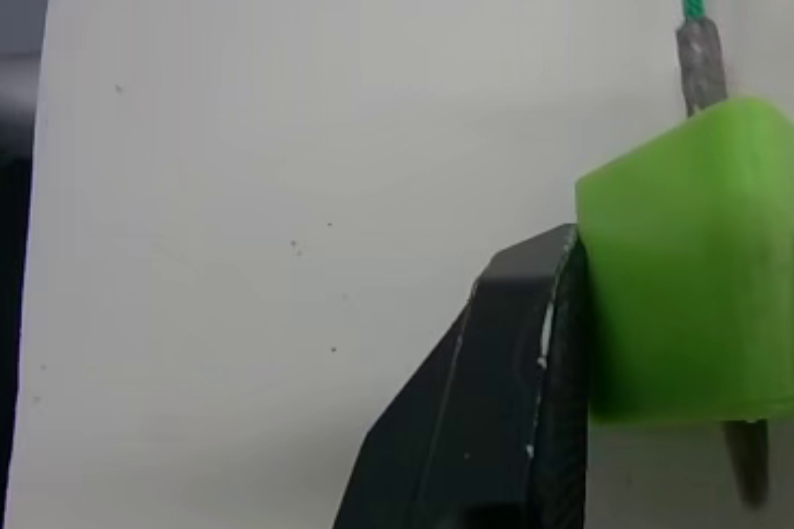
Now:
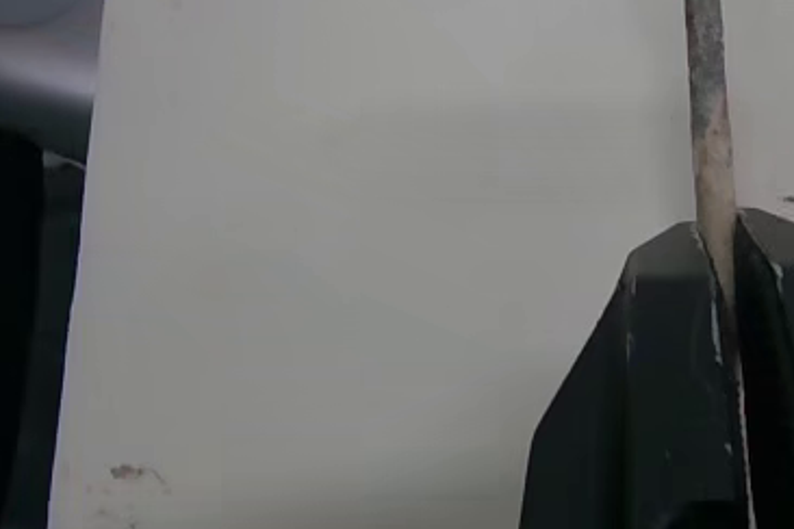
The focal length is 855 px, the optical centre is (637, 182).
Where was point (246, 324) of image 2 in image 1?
[195, 466]
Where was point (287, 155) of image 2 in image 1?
[238, 261]
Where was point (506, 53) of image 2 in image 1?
[484, 129]
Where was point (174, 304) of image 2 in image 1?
[116, 444]
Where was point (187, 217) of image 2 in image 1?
[129, 339]
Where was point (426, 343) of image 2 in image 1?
hidden
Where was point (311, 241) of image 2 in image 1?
[266, 366]
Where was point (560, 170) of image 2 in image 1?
hidden
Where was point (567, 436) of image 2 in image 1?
on the gripper
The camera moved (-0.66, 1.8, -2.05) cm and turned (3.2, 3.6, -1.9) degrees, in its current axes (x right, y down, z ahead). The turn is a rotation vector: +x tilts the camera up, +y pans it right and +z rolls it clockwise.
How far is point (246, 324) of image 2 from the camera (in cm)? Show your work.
In image 1: (195, 466)
Lens distortion: small
With the camera's turn undone = (195, 466) rotated by (-3.2, -3.6, 1.9) degrees = (104, 515)
Disparity in y = 515 - 324 = 191 px
Pixels from centre = 515 - 182 = 333 px
Depth = (focal length * move down - pixels from centre * move ahead) / disparity = (855 * 1.8 - 333 * (-2.05)) / 191 = (1539 - (-682.65)) / 191 = 2221.65 / 191 = 11.6 cm
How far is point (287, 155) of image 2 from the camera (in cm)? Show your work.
In image 1: (238, 261)
Lens distortion: small
With the camera's turn undone = (238, 261) rotated by (-3.2, -3.6, 1.9) degrees = (164, 298)
Disparity in y = 298 - 155 = 143 px
Pixels from centre = 298 - 182 = 116 px
Depth = (focal length * move down - pixels from centre * move ahead) / disparity = (855 * 1.8 - 116 * (-2.05)) / 143 = (1539 - (-237.8)) / 143 = 1776.8 / 143 = 12.4 cm
